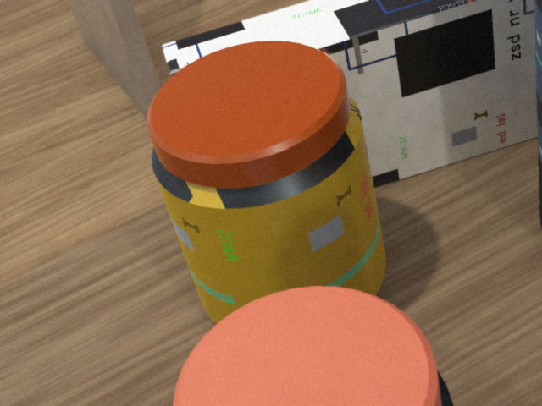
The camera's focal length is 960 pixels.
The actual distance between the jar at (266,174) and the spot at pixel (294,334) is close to 10 centimeters.
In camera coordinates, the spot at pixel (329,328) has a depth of 25 centimeters.
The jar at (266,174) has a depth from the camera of 33 centimeters.
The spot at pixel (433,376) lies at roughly 23 centimeters from the camera.
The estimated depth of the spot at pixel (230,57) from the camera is 38 centimeters.
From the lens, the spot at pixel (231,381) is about 24 centimeters away.
